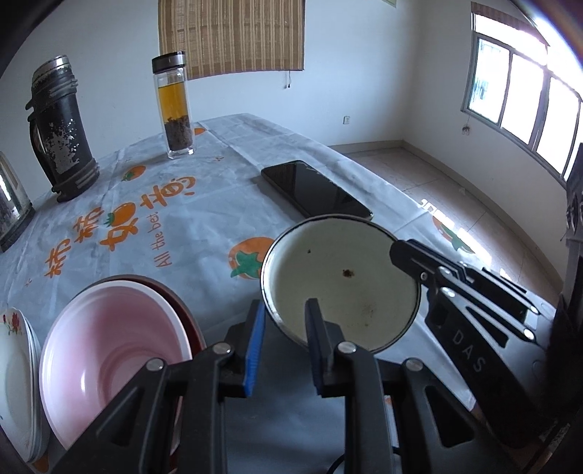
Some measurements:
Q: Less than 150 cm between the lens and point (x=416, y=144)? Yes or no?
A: no
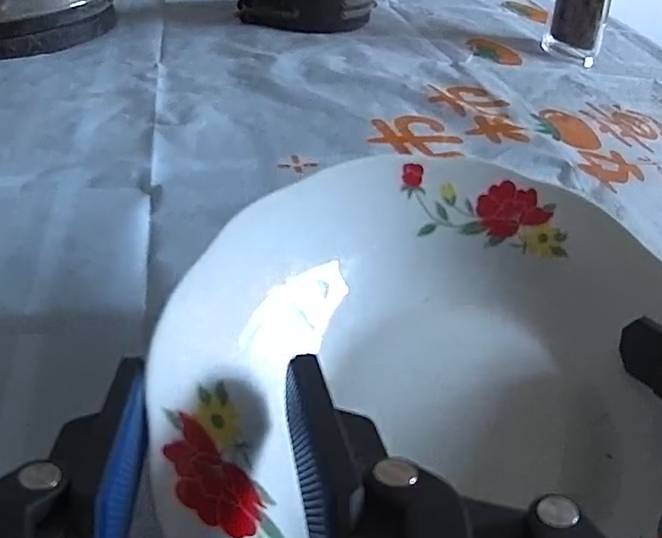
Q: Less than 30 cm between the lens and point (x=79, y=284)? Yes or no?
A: yes
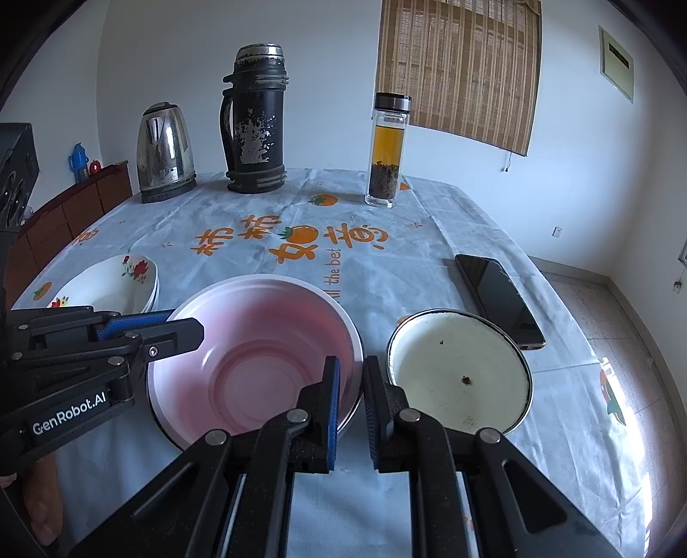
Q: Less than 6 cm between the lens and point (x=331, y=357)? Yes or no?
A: no
